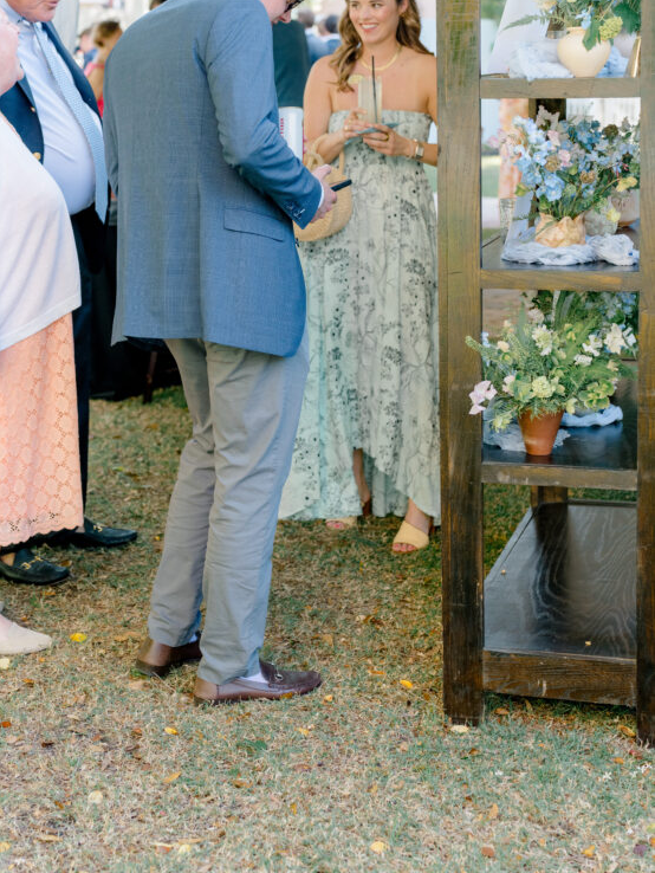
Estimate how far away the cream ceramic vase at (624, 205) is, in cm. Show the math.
Edges: (625, 192), (625, 227)
Physical size ≈ 8.9 cm
Apparent size = 227 - 192 = 35 px
Focal length ≈ 1270 px
Distance = focal length × physical size / apparent size = 1270 × 8.9 / 35 = 322.9 cm
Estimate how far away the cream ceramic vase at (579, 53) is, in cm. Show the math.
Edges: (557, 41), (605, 65)
Physical size ≈ 11.1 cm
Apparent size = √((605 - 557)² + (65 - 41)²) = 54 px
Distance = focal length × physical size / apparent size = 1270 × 11.1 / 54 = 261.1 cm
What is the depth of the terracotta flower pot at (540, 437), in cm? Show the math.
Edges: (540, 413), (540, 458)
Physical size ≈ 9.7 cm
Apparent size = 458 - 413 = 45 px
Distance = focal length × physical size / apparent size = 1270 × 9.7 / 45 = 273.8 cm
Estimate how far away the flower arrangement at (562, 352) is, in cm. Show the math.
Edges: (466, 343), (636, 343)
Physical size ≈ 36.7 cm
Apparent size = 636 - 466 = 170 px
Distance = focal length × physical size / apparent size = 1270 × 36.7 / 170 = 274.2 cm
